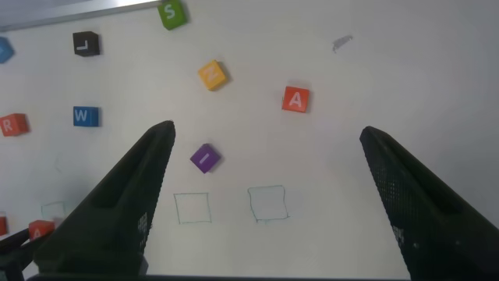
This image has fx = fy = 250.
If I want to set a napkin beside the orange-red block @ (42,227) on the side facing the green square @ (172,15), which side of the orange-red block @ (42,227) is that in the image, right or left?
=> Right
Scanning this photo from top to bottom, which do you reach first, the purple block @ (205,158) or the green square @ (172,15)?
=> The green square
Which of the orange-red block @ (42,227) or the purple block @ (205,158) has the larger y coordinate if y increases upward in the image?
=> The purple block
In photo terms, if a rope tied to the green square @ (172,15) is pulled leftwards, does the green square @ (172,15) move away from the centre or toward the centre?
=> Away from the centre
